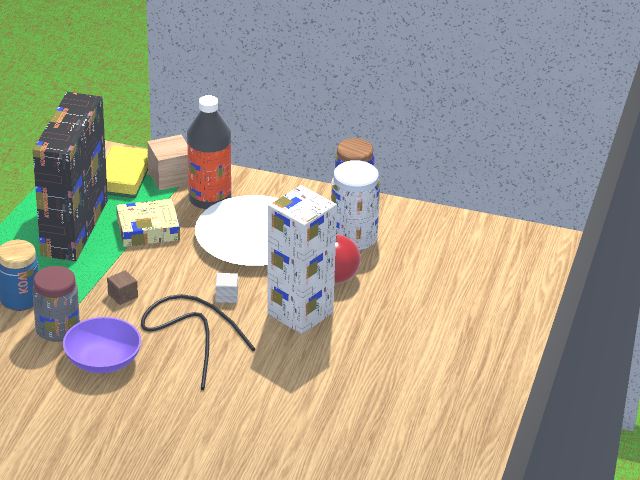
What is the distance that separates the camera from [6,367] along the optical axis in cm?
295.2

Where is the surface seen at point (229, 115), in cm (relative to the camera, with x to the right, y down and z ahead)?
(-16.5, -22.7, 372.1)

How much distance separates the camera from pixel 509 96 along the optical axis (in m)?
3.52

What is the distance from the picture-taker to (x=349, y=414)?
9.473ft

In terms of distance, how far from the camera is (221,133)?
10.505 feet

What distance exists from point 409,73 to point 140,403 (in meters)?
0.94

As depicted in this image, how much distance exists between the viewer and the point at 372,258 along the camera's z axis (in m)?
3.18

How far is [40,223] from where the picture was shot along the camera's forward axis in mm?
3123

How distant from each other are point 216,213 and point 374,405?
50.1 centimetres

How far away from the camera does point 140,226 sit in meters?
3.18

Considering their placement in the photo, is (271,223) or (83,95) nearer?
(271,223)

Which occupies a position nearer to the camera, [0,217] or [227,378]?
[227,378]

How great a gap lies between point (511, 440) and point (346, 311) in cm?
36.2

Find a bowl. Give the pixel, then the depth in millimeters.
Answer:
(102, 344), 2992 millimeters

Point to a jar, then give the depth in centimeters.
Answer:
(55,302), 294.9 centimeters

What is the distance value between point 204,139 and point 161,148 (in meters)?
0.13

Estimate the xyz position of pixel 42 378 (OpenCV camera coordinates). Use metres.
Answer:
(-0.400, 0.199, 2.935)

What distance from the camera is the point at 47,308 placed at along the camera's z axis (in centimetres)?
295.7

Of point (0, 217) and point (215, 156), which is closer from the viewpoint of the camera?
point (215, 156)
